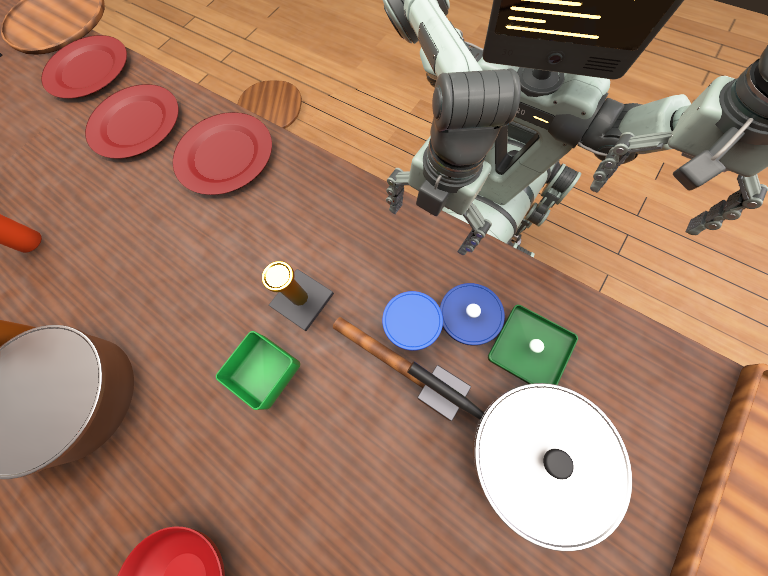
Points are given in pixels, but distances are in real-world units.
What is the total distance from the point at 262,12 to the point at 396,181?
292.1 cm

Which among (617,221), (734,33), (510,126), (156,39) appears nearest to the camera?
(510,126)

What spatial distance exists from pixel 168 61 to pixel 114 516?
2887 mm

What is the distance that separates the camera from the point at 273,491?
0.601 m

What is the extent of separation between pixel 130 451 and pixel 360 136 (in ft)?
6.203

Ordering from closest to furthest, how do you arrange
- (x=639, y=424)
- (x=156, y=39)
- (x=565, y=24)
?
(x=565, y=24) → (x=639, y=424) → (x=156, y=39)

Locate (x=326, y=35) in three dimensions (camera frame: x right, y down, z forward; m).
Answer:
(-0.406, -1.784, 2.344)

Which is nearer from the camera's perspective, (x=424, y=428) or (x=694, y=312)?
(x=424, y=428)

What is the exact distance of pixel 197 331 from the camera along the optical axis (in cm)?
71.2

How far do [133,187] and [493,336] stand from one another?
0.950m

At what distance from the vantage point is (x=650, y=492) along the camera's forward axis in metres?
0.562

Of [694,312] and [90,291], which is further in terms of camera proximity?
[694,312]

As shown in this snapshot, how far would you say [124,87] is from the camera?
97.7cm

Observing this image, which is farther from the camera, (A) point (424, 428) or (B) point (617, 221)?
(B) point (617, 221)

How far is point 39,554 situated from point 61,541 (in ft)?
0.133

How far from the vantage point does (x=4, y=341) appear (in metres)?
0.643

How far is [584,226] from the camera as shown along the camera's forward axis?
1728 millimetres

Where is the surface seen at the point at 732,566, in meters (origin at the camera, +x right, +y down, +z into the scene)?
(0.539, 0.431, 0.513)

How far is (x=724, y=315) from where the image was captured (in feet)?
5.029

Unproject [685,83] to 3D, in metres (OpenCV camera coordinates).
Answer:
(1.806, -1.225, 1.987)

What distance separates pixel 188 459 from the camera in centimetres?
62.9

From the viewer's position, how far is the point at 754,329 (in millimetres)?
1504

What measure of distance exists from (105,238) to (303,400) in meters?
0.641
